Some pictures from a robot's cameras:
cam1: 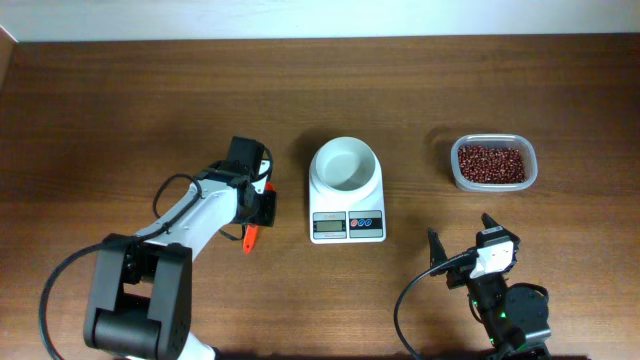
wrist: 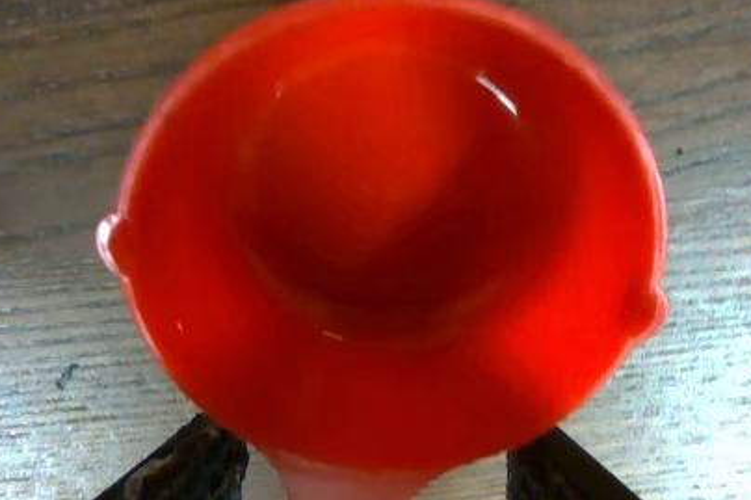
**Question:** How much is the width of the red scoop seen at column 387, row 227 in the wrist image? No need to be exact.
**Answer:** Around 0.06 m

